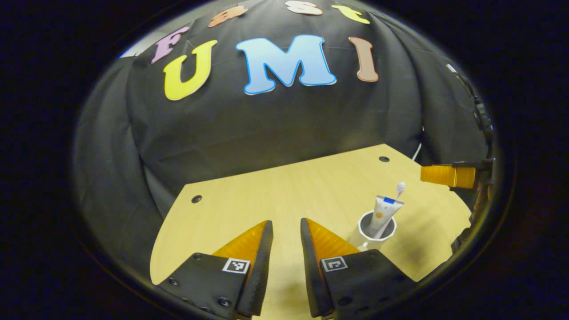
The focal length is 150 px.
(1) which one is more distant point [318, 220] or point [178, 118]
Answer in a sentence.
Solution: Checking point [318, 220] against point [178, 118], the farther from the camera turns out to be point [178, 118].
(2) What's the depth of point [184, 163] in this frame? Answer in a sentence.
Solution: Point [184, 163] lies at roughly 26.9 inches from the camera.
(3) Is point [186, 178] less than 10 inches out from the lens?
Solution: nope
